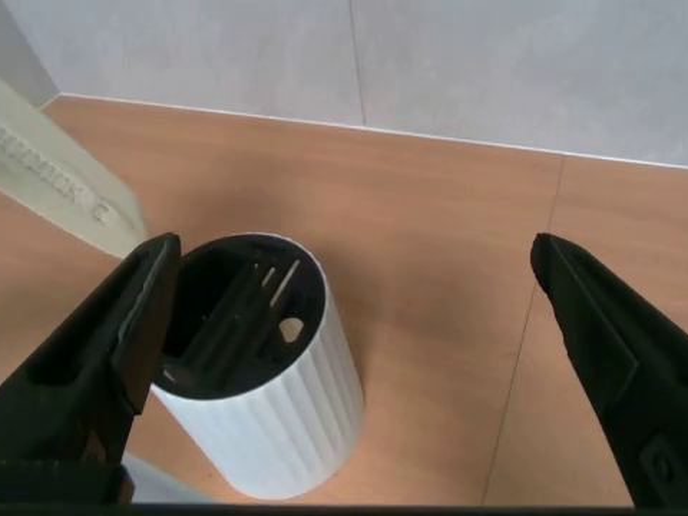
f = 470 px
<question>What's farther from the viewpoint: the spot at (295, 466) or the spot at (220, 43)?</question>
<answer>the spot at (220, 43)</answer>
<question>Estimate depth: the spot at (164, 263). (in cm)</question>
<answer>~12.5 centimetres</answer>
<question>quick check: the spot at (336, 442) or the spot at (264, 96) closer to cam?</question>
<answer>the spot at (336, 442)</answer>
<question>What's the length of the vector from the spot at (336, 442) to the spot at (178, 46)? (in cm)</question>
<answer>~67.7 centimetres</answer>
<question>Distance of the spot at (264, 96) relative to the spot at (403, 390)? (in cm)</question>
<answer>~53.5 centimetres</answer>
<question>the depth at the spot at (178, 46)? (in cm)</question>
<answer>~76.0 centimetres</answer>
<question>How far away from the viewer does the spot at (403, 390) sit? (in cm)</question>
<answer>~45.3 centimetres</answer>
